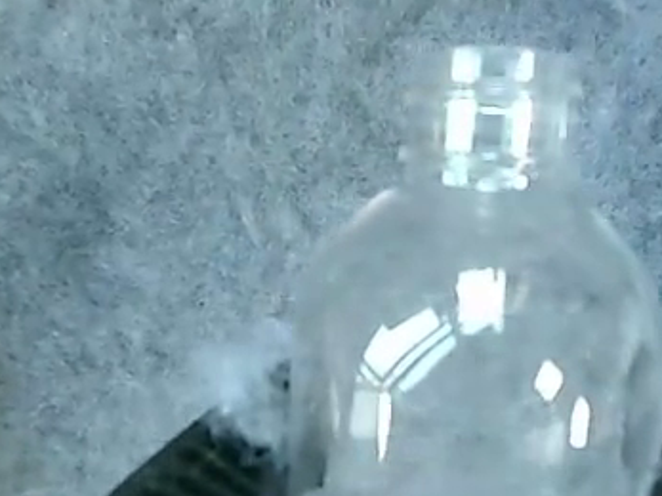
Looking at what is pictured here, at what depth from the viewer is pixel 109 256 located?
224mm

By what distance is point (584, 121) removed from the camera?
0.20m

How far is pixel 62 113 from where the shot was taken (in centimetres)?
21.2

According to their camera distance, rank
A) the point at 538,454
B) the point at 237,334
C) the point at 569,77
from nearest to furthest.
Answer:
the point at 538,454 → the point at 569,77 → the point at 237,334

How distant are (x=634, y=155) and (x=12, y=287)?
0.526ft

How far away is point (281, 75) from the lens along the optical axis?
203 millimetres

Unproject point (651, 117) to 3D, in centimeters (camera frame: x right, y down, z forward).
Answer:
(7.5, -3.0, 19.7)

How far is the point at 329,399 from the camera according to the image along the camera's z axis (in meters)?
0.12

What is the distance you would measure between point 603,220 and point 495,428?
106 millimetres

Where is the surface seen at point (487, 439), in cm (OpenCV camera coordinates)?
(2.1, 2.5, 11.3)

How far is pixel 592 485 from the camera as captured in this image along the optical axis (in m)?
0.11

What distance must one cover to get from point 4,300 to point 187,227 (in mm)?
54

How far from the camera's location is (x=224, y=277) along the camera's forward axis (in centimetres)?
22.3

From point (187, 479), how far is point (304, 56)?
0.12m

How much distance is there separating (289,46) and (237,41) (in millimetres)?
12

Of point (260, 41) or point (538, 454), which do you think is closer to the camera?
point (538, 454)

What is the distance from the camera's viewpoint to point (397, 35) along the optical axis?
0.646 ft

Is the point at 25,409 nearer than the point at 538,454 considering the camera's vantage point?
No

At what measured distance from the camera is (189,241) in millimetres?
221

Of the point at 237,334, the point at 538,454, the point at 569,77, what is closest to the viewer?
the point at 538,454

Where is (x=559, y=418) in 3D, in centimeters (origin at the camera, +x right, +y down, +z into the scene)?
(3.0, 2.2, 11.0)

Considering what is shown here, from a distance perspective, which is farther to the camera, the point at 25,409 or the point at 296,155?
the point at 25,409

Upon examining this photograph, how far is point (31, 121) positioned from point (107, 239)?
34 millimetres
